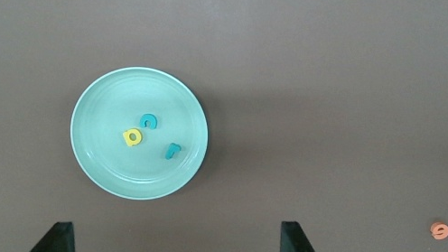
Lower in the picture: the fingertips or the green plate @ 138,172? the fingertips
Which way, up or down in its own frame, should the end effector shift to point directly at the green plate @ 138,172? down
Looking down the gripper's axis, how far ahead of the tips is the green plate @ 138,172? 0.361 m
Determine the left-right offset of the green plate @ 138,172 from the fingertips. 0.084 m to the left
